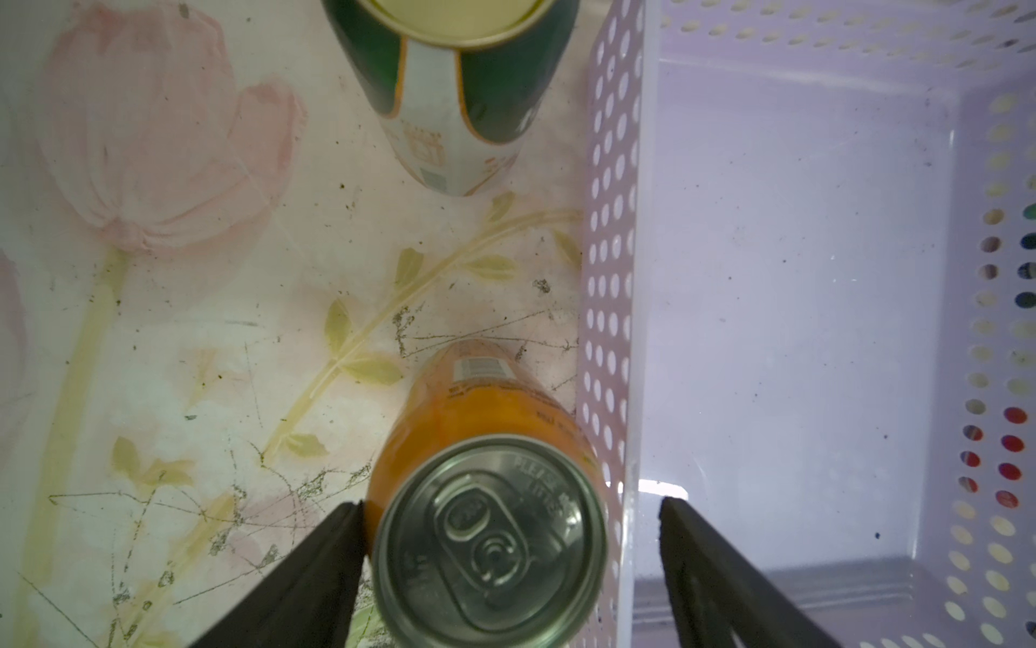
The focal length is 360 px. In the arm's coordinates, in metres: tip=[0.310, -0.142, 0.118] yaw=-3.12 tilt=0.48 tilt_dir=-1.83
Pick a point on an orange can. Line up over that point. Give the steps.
Orange can: pixel (483, 514)
Going straight down, the gripper lands at: (511, 521)
Offset right in the image ≈ -0.009 m
Offset up in the image ≈ 0.009 m
Image right, in the arm's axes = (cos(yaw), sin(yaw)) = (cos(-3.12), sin(-3.12)) = (-1.000, -0.022)
Image up, in the arm's axes = (-sin(yaw), cos(yaw)) = (0.022, -1.000)
Move = offset right × image right + offset up × image up = -0.009 × (-1.000, -0.022) + 0.009 × (0.022, -1.000) = (0.009, -0.009) m
Target = tip + move = (0.310, -0.142) + (0.009, -0.009) = (0.319, -0.151) m
Distance to move = √(0.009² + (-0.009)²) = 0.013 m
Lined up before moving (within 0.02 m)? 0.013 < 0.02, so yes
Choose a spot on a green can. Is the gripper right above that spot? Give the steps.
Green can: pixel (455, 63)
Going straight down, the gripper lands at: (511, 521)
Offset right in the image ≈ -0.014 m
Offset up in the image ≈ 0.102 m
Image right, in the arm's axes = (cos(yaw), sin(yaw)) = (cos(-3.12), sin(-3.12)) = (-1.000, -0.022)
Image up, in the arm's axes = (-sin(yaw), cos(yaw)) = (0.022, -1.000)
Move = offset right × image right + offset up × image up = -0.014 × (-1.000, -0.022) + 0.102 × (0.022, -1.000) = (0.016, -0.102) m
Target = tip + move = (0.310, -0.142) + (0.016, -0.102) = (0.326, -0.244) m
Distance to move = √(0.016² + (-0.102)²) = 0.103 m
Lined up (within 0.02 m)? 0.103 ≥ 0.02, so no
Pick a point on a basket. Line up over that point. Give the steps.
Basket: pixel (807, 379)
Going straight down, the gripper lands at: (511, 521)
Offset right in the image ≈ 0.195 m
Offset up in the image ≈ 0.012 m
Image right, in the arm's axes = (cos(yaw), sin(yaw)) = (cos(-3.12), sin(-3.12)) = (-1.000, -0.022)
Image up, in the arm's axes = (-sin(yaw), cos(yaw)) = (0.022, -1.000)
Move = offset right × image right + offset up × image up = 0.195 × (-1.000, -0.022) + 0.012 × (0.022, -1.000) = (-0.195, -0.016) m
Target = tip + move = (0.310, -0.142) + (-0.195, -0.016) = (0.115, -0.158) m
Distance to move = √((-0.195)² + (-0.016)²) = 0.196 m
Lined up before moving (within 0.02 m)? 0.196 ≥ 0.02, so no
